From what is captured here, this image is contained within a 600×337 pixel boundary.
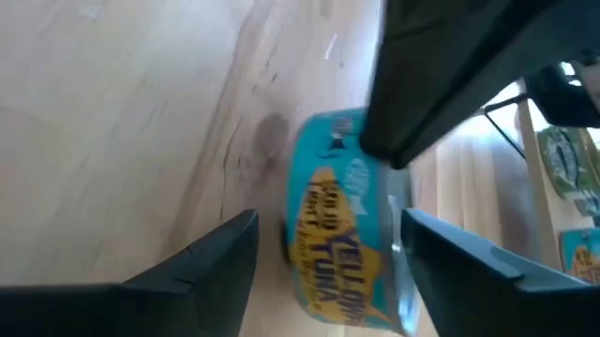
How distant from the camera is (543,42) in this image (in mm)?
78

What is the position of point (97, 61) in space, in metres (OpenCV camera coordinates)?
(-0.073, -0.038, 0.105)

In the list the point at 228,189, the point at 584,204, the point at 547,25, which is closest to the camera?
the point at 547,25

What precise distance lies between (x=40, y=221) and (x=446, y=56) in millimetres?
118

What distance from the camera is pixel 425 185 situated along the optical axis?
0.23 metres

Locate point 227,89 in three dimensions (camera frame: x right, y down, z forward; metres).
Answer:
(-0.036, -0.036, 0.137)

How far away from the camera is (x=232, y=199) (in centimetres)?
12.6

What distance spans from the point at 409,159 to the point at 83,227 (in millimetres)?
98

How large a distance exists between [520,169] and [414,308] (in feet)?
1.27

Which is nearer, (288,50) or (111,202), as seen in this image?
(111,202)

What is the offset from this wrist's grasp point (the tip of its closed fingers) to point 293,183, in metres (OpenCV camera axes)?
(-0.015, -0.013, -0.001)

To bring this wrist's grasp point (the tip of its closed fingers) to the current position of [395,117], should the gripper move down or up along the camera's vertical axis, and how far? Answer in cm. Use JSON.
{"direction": "up", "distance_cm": 3.2}

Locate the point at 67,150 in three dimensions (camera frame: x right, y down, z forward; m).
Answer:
(-0.074, -0.006, 0.094)

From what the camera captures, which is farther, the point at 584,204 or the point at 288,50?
the point at 584,204

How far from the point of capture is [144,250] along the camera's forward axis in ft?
0.33

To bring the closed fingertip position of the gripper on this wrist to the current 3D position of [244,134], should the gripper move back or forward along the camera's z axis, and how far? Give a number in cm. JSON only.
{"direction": "forward", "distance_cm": 2.8}

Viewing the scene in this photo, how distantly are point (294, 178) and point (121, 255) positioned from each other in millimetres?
61

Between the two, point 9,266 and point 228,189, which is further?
point 228,189

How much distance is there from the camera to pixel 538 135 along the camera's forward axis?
12.69 inches

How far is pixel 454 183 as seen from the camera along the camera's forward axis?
10.42 inches

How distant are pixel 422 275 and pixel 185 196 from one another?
8.6 cm

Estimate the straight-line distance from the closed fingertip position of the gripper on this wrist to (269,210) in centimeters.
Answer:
3.8

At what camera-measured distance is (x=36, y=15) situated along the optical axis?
0.10m

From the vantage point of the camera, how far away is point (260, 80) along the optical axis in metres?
0.15

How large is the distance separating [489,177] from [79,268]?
0.35 m

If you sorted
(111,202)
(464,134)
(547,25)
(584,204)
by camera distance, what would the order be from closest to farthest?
1. (547,25)
2. (111,202)
3. (464,134)
4. (584,204)

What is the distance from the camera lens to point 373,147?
8.4cm
